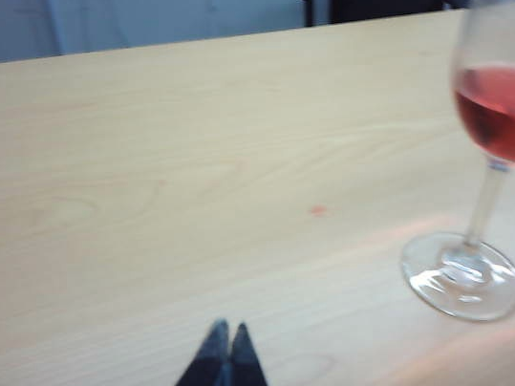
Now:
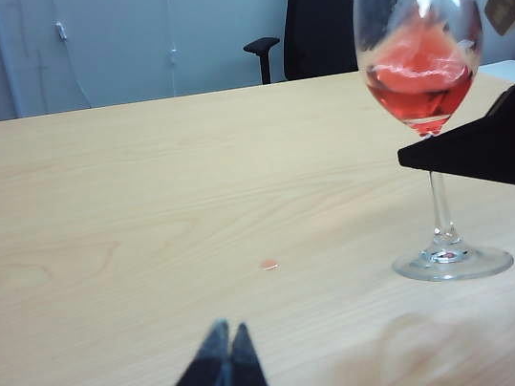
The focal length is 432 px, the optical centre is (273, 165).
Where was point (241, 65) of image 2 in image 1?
[283, 10]
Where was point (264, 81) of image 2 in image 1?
[307, 25]
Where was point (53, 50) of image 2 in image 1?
out of view
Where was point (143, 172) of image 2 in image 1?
[187, 113]
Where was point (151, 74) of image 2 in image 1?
[191, 17]
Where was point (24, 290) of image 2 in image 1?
[71, 224]
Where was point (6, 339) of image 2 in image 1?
[53, 270]
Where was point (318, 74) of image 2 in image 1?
[365, 21]
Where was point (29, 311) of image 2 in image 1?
[76, 244]
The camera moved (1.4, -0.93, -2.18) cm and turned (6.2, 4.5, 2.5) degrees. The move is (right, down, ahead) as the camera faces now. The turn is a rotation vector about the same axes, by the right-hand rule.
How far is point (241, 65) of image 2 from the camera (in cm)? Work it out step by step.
In image 1: (283, 10)
Lens distortion: small
With the camera's turn undone = (283, 10) rotated by (-6.2, -4.5, -2.5) degrees = (244, 61)
Parallax in y = 61 − 65 = -4 px, too small to triangulate
Estimated depth ≈ 198.6 cm
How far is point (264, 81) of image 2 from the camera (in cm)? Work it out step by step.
In image 1: (307, 25)
Lens distortion: small
With the camera's turn undone = (307, 25) rotated by (-6.2, -4.5, -2.5) degrees = (268, 75)
Parallax in y = 75 − 81 = -6 px, too small to triangulate
Estimated depth ≈ 185.4 cm
